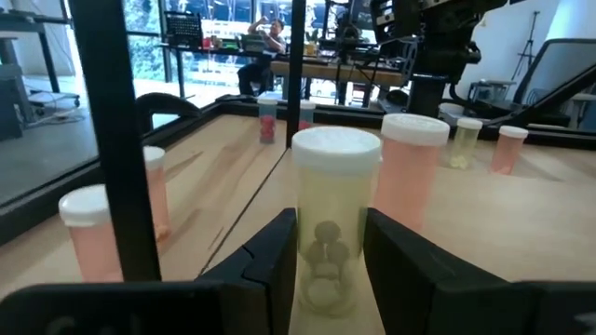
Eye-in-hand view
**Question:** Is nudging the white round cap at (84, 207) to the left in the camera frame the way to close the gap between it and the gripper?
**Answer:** No

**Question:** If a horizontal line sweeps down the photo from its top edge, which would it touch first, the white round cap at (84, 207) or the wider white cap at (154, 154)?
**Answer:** The wider white cap

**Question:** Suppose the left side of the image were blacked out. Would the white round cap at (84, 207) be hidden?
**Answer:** Yes

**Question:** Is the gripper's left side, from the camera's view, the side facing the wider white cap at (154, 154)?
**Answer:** Yes

